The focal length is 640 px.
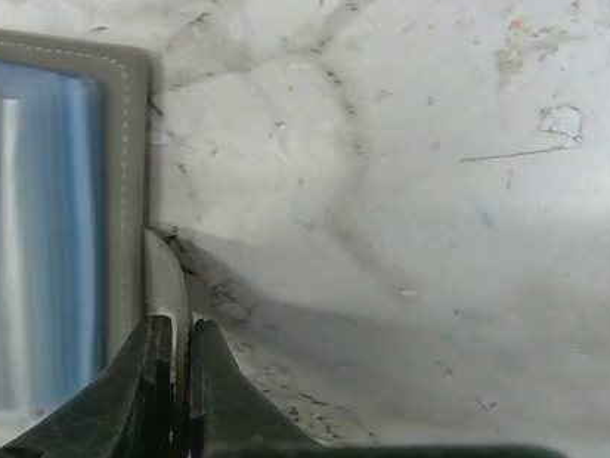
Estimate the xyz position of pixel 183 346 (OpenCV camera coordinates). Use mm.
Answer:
(-24, 23, 122)

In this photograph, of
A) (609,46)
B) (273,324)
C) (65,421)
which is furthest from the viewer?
(273,324)

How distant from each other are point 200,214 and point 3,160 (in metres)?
0.052

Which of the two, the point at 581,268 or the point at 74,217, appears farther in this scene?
the point at 74,217

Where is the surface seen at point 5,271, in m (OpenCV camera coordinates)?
(-0.082, 0.011, 0.165)

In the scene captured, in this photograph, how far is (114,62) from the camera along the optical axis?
142 mm

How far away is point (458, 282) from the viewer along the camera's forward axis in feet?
0.443

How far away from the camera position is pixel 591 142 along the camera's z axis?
0.119m

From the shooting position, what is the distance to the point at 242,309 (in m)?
0.154

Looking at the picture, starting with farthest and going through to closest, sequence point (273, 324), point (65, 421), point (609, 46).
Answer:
point (273, 324), point (609, 46), point (65, 421)

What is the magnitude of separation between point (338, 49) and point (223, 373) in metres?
0.066

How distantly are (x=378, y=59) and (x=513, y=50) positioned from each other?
0.076 ft

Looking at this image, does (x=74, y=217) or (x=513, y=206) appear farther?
(x=74, y=217)

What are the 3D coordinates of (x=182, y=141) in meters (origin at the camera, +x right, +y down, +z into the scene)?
(-0.028, -0.020, 0.145)

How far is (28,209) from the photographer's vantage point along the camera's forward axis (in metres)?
0.155

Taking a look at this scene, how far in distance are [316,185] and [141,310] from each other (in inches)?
2.41

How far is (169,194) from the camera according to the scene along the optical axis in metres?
0.151

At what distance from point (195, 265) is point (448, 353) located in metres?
0.061

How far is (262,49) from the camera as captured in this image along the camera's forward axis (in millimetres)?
132

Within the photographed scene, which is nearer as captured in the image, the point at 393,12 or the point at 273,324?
the point at 393,12

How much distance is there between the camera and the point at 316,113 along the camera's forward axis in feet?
0.436

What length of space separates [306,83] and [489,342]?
0.064m

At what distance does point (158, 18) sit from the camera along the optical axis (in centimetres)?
13.7
